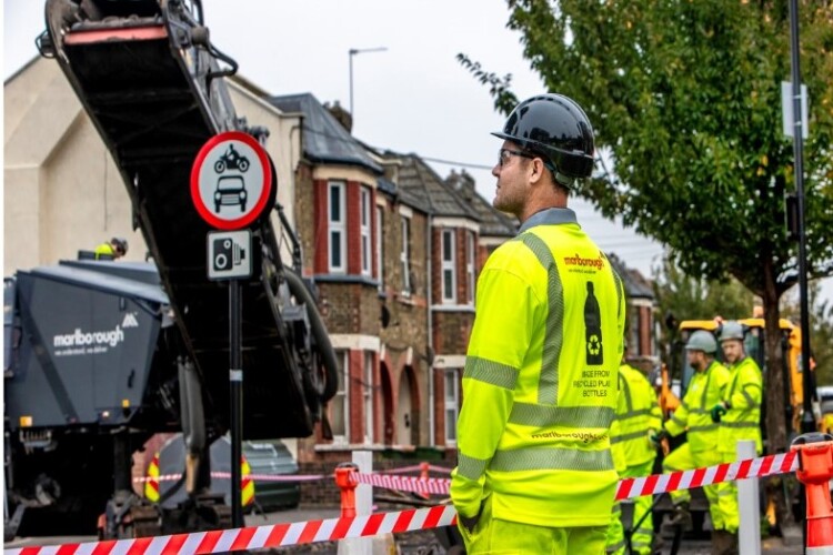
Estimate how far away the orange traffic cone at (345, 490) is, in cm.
1135.8
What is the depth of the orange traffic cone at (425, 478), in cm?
1283.7
